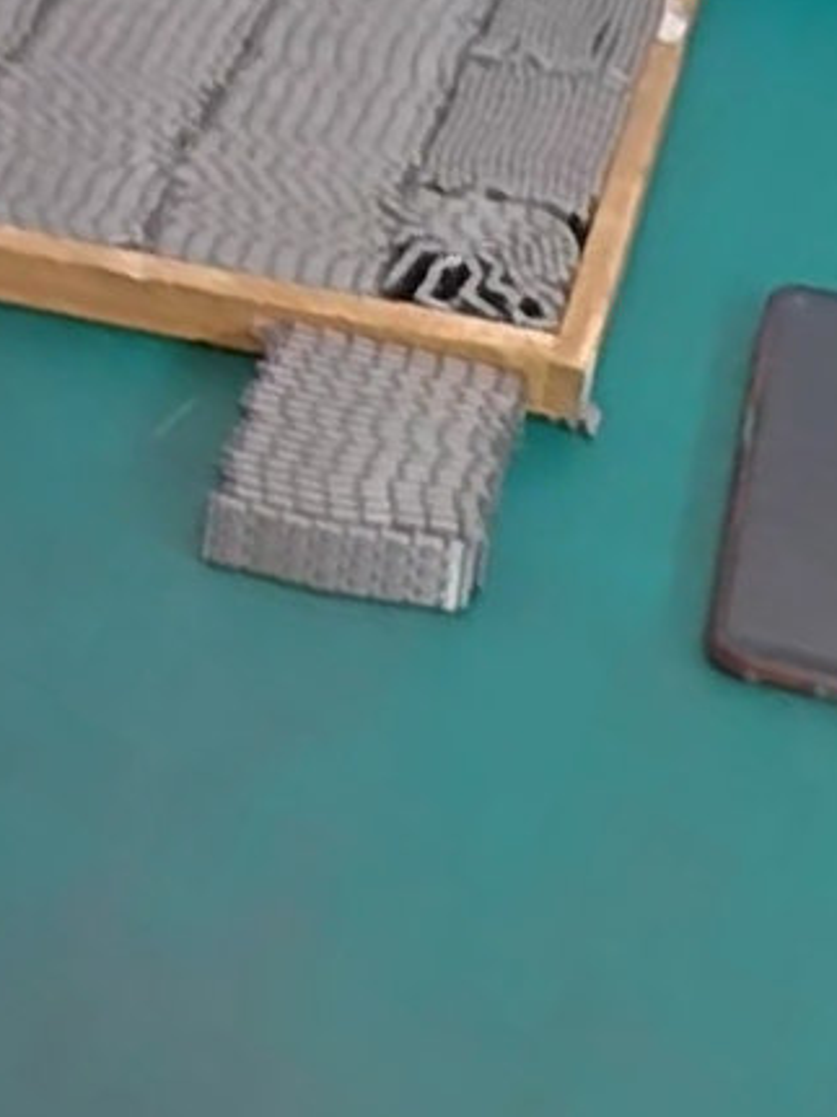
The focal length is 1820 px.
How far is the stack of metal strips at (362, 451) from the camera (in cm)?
56.6
